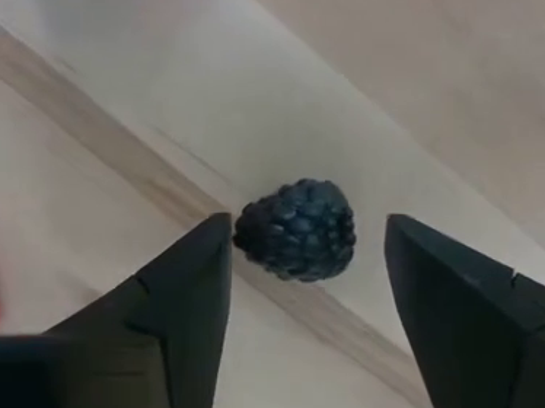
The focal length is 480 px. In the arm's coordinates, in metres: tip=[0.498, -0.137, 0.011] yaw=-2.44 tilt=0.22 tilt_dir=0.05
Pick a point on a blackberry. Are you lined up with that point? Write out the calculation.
Blackberry: pixel (296, 230)
Spot straight below the gripper: (322, 229)
Offset right in the image ≈ -0.006 m
Offset up in the image ≈ 0.000 m
Image right, in the arm's axes = (cos(yaw), sin(yaw)) = (cos(-2.44), sin(-2.44)) = (-0.764, -0.645)
Image up, in the arm's axes = (-sin(yaw), cos(yaw)) = (0.645, -0.764)
Move = offset right · image right + offset up · image up = -0.006 · (-0.764, -0.645) + 0.000 · (0.645, -0.764) = (0.005, 0.004) m
Target = tip + move = (0.498, -0.137) + (0.005, 0.004) = (0.503, -0.133) m
Distance to move = √(0.005² + 0.004²) = 0.006 m
Lined up (within 0.02 m)? 0.006 < 0.02, so yes
